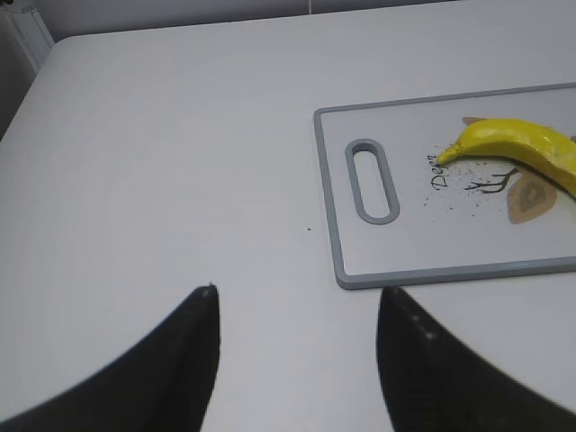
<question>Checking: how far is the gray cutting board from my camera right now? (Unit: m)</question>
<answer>0.406 m</answer>
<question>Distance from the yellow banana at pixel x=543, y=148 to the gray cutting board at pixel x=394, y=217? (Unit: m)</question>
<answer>0.149 m</answer>
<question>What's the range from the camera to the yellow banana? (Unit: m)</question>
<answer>0.408 m</answer>
